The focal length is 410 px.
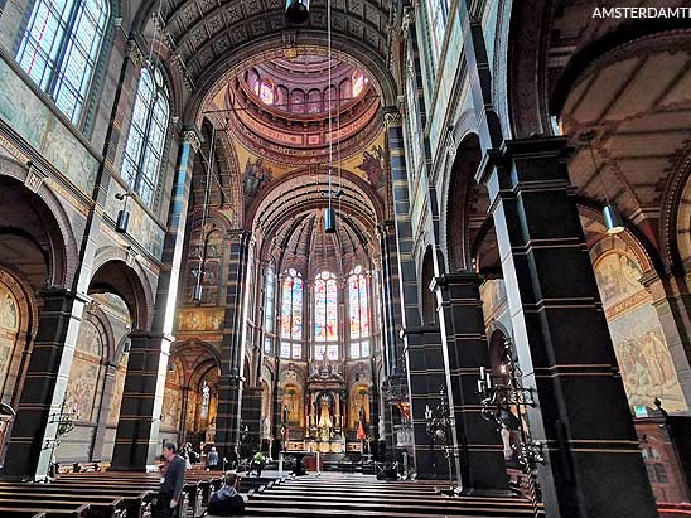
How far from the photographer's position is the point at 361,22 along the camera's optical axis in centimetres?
1494

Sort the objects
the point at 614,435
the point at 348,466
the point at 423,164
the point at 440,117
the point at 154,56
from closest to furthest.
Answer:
the point at 614,435 < the point at 440,117 < the point at 423,164 < the point at 154,56 < the point at 348,466

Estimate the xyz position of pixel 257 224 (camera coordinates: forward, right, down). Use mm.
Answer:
(23441, -5128, -1962)

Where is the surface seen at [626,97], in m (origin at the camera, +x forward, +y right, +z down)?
(7.06, 4.46, -2.59)

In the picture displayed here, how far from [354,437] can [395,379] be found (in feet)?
42.4

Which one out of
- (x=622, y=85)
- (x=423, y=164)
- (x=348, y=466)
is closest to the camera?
(x=622, y=85)

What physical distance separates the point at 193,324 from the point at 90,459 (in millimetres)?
7575

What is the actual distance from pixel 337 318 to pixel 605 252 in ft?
71.0

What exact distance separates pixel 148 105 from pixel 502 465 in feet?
44.5

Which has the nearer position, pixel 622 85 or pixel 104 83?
pixel 622 85

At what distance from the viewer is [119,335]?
50.7 feet

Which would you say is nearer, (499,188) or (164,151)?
(499,188)

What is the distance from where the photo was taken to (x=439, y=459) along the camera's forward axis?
34.5 feet

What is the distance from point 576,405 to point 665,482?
6.96 m

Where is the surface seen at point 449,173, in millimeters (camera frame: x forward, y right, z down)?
(7692, 1855, -1556)

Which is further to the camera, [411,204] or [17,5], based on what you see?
[411,204]

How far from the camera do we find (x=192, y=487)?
7246mm

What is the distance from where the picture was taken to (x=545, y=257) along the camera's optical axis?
4.44 metres

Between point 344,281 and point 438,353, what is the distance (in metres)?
20.8

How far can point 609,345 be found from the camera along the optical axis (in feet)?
13.6

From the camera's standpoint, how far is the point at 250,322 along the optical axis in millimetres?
23046

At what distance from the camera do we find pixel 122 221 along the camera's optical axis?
9364mm

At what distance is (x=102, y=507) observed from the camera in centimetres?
470
